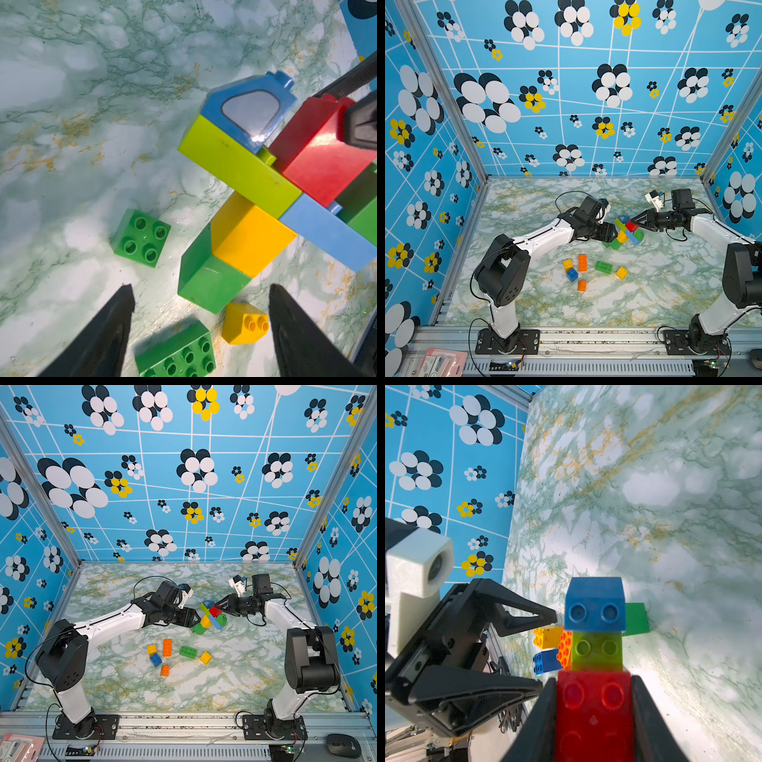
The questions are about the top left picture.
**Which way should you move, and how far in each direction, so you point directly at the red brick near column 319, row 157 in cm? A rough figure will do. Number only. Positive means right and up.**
+6, +5

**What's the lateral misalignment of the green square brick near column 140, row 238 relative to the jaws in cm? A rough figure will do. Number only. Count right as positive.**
-4

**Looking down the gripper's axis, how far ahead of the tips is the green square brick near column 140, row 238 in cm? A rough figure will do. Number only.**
6

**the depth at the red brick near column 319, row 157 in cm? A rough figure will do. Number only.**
10

